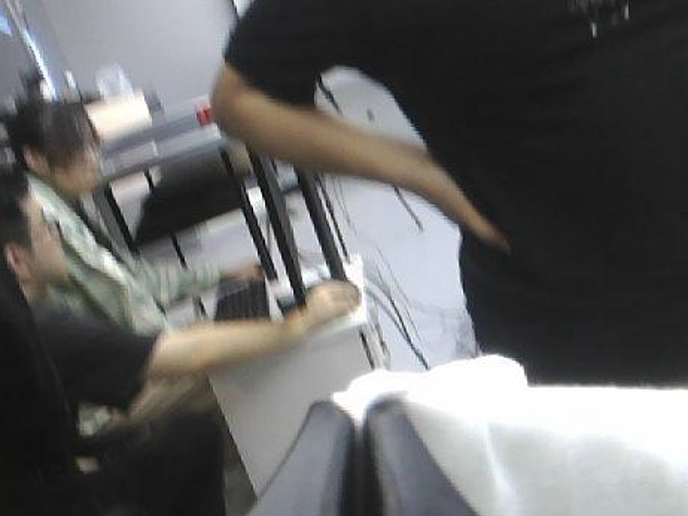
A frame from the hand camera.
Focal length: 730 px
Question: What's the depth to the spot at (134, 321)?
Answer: 5.0 ft

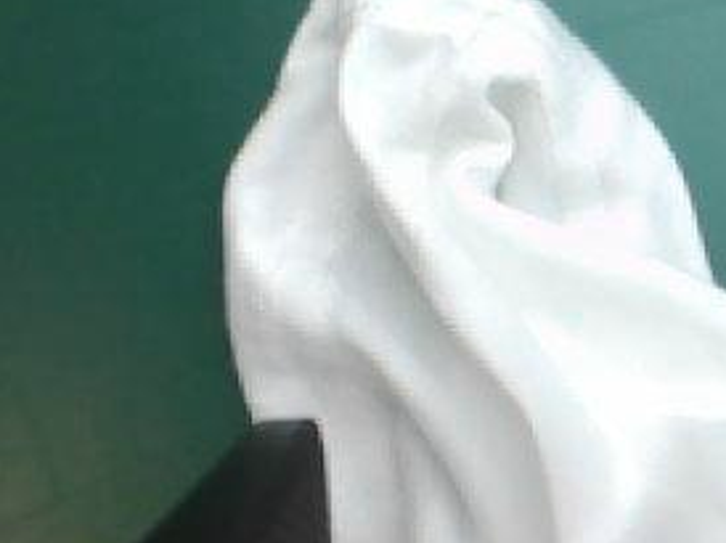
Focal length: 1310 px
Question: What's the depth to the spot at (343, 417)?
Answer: 0.7 ft

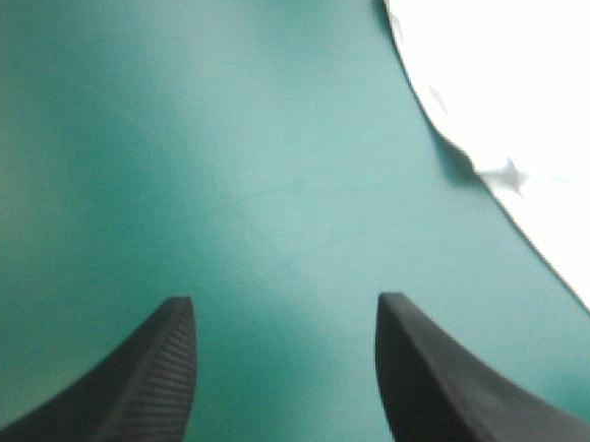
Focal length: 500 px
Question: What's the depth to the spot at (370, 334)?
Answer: 1.0 ft

